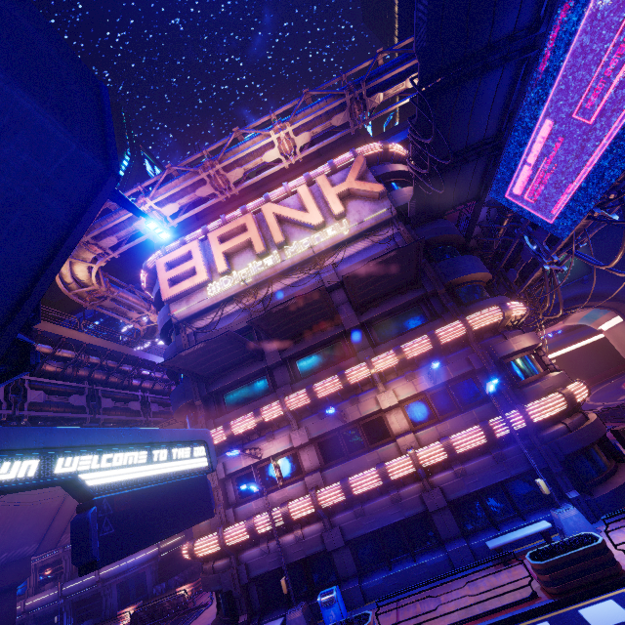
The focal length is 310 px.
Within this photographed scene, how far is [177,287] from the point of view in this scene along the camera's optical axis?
20047 millimetres

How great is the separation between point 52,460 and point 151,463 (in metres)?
1.62

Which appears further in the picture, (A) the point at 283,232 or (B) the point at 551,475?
(A) the point at 283,232

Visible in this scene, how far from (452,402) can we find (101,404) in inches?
933

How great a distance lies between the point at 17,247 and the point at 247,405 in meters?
15.1

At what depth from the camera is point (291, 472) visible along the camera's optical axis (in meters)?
16.8

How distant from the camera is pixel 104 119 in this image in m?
5.39

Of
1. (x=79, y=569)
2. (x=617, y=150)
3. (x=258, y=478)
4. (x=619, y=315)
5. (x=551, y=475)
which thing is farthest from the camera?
(x=619, y=315)

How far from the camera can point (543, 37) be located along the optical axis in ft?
34.5

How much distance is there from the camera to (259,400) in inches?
703

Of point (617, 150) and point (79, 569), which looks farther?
point (617, 150)

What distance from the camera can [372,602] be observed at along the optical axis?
43.9 ft

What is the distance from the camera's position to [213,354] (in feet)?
54.6

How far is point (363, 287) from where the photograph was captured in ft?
53.4

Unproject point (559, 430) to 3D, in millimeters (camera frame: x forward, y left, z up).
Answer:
(14008, -11053, -5275)

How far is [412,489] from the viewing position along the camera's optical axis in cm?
1445

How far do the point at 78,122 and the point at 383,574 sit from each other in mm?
18244

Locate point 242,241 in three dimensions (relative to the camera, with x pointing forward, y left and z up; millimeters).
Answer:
(19969, 4462, 4524)

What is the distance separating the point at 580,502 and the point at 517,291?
42.6ft

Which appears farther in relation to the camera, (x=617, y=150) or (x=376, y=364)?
(x=376, y=364)

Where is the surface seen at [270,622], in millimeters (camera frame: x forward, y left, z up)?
(13570, 1845, -13464)

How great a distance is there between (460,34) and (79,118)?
1149cm

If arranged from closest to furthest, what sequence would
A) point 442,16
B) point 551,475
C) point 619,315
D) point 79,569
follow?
point 79,569
point 442,16
point 551,475
point 619,315
